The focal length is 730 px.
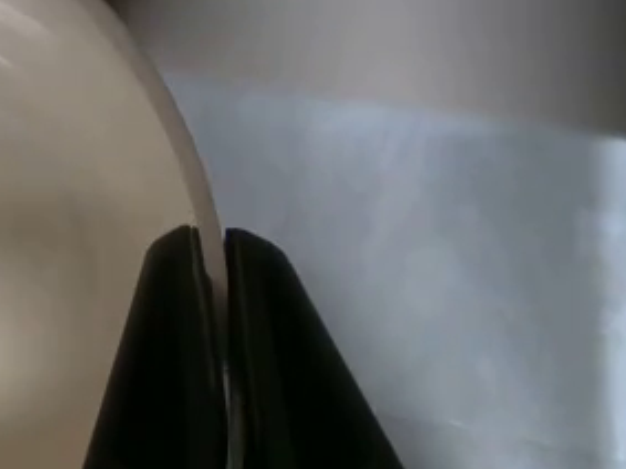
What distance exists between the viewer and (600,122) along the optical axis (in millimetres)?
573

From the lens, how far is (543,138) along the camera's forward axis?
691mm

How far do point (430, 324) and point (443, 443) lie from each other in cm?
10.7

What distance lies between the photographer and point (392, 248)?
0.682 metres

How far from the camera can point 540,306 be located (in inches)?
26.82

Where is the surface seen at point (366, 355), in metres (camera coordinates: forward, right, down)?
(0.676, 0.045, 0.110)

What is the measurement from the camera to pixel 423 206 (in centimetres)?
68.5

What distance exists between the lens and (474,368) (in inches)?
26.69

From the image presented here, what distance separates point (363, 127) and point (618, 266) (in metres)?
0.247

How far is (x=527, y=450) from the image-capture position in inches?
26.60

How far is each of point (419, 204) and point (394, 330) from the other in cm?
11.5

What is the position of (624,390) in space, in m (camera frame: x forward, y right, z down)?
(0.678, 0.260, 0.135)

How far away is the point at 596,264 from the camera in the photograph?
68.4cm

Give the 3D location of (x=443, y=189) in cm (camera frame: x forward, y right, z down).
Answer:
(68.7, 11.1, -4.0)

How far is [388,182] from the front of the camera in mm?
686
